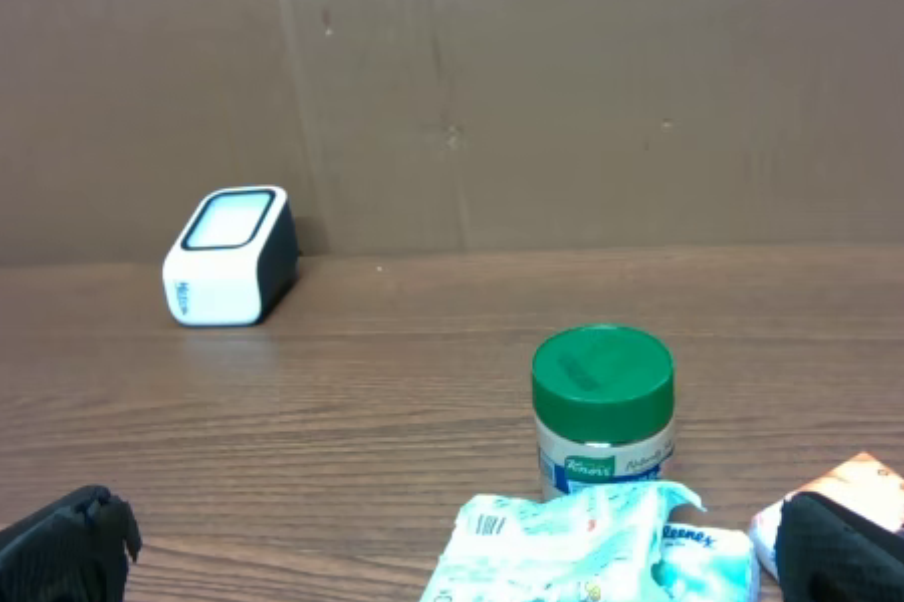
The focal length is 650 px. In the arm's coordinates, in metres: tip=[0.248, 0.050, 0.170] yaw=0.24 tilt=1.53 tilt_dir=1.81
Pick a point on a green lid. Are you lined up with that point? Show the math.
Green lid: at (603, 366)
Spot straight below the gripper: below the picture
Error right in the picture ≈ 0.050 m
Error up in the picture ≈ 0.180 m
Picture right, in the arm's axes = (cos(yaw), sin(yaw)) = (cos(0.24), sin(0.24)) = (0.971, 0.238)
Picture up, in the arm's axes = (-sin(yaw), cos(yaw)) = (-0.238, 0.971)
Move = error right × picture right + error up × picture up = 0.050 × (0.971, 0.238) + 0.180 × (-0.238, 0.971) = (0.006, 0.187) m
Target = tip + move = (0.248, 0.050) + (0.006, 0.187) = (0.254, 0.237) m
Distance to move = √(0.006² + 0.187²) = 0.187 m
Lined up (within 0.02 m)? 0.187 ≥ 0.02, so no
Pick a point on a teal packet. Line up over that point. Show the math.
Teal packet: at (706, 570)
Spot straight below the gripper: below the picture
Error right in the picture ≈ 0.078 m
Error up in the picture ≈ 0.111 m
Picture right, in the arm's axes = (cos(yaw), sin(yaw)) = (cos(0.24), sin(0.24)) = (0.971, 0.238)
Picture up, in the arm's axes = (-sin(yaw), cos(yaw)) = (-0.238, 0.971)
Move = error right × picture right + error up × picture up = 0.078 × (0.971, 0.238) + 0.111 × (-0.238, 0.971) = (0.049, 0.126) m
Target = tip + move = (0.248, 0.050) + (0.049, 0.126) = (0.297, 0.176) m
Distance to move = √(0.049² + 0.126²) = 0.135 m
Lined up to begin with (within 0.02 m)? 0.135 ≥ 0.02, so no
